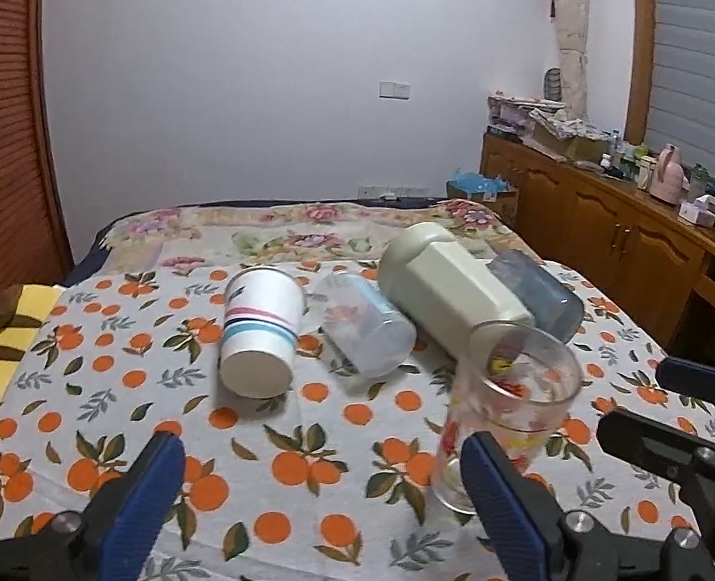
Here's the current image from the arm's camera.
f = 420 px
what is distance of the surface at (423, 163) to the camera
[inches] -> Maybe 92.3 inches.
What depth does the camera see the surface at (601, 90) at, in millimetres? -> It's about 1805 millimetres away.
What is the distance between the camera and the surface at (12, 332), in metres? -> About 0.438 metres.
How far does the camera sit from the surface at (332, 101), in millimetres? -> Roughly 2030 millimetres.
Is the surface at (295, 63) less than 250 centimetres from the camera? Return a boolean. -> True
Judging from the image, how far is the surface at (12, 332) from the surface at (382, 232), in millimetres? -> Roughly 1080 millimetres in a straight line.
